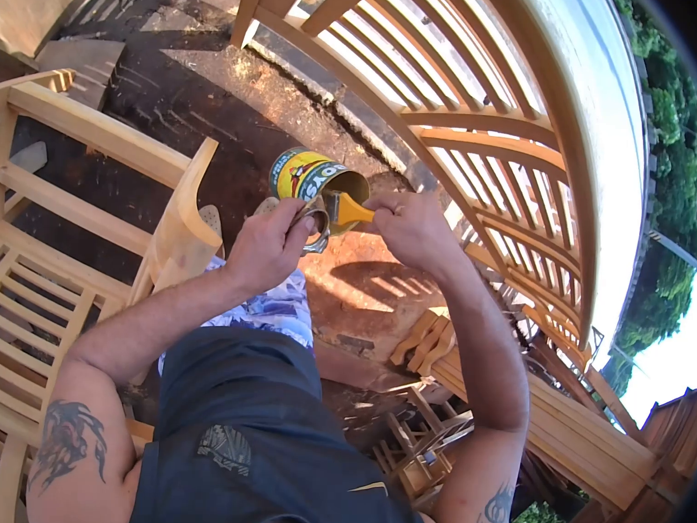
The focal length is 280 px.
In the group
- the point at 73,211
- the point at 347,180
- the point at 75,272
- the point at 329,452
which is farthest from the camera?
the point at 75,272

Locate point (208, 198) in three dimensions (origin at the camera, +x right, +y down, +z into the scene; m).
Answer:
(-0.595, -0.278, 1.088)

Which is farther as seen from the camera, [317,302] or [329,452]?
[317,302]

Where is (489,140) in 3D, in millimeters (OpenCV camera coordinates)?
(338, -280, 558)

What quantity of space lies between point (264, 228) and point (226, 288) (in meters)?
0.081

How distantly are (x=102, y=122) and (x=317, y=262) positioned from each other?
114.2cm

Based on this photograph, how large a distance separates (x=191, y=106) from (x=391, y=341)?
73.29 inches

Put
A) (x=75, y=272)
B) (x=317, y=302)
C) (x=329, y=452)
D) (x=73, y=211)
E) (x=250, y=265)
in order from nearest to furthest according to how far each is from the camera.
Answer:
(x=329, y=452)
(x=250, y=265)
(x=73, y=211)
(x=75, y=272)
(x=317, y=302)

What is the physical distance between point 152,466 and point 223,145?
1.136 m

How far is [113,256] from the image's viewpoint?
982mm

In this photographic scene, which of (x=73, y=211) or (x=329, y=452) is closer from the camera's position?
(x=329, y=452)

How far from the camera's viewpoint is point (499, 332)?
0.277 metres

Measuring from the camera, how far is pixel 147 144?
519 millimetres

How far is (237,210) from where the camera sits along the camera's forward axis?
3.649 feet

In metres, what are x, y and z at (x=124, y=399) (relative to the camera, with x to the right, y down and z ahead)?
(-1.409, 0.893, 1.225)

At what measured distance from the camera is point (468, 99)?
48.2 centimetres

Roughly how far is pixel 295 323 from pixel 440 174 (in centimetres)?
68.5

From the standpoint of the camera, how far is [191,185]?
0.551 metres

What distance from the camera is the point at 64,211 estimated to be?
513mm

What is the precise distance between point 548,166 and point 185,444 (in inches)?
28.02

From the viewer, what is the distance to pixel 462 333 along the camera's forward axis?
0.303 meters

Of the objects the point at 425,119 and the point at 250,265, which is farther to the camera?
the point at 425,119

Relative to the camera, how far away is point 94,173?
30.07 inches
